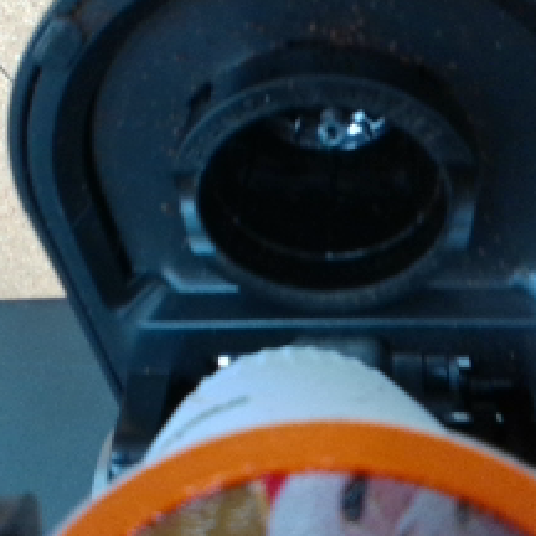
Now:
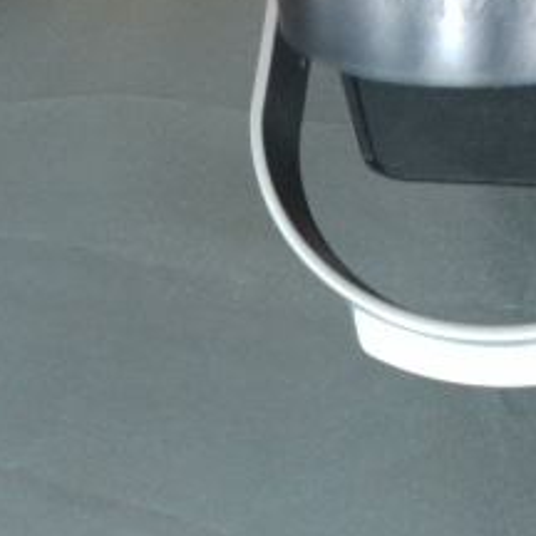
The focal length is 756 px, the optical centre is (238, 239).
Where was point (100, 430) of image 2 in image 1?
out of view
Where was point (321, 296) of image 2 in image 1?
out of view
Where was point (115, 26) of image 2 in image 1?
out of view
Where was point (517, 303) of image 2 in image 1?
out of view
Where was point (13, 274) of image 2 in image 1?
out of view
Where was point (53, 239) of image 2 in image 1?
out of view
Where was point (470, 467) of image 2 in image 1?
out of view
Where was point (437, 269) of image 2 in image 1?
out of view
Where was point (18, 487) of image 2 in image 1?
out of view
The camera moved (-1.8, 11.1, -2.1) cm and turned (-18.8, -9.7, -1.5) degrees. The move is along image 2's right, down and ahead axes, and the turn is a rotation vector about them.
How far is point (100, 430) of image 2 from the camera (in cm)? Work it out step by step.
Match in image 1: out of view, so can't triangulate
Estimated depth ~ 43.1 cm
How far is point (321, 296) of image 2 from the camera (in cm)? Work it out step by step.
Match in image 1: out of view, so can't triangulate
Estimated depth ~ 44.1 cm
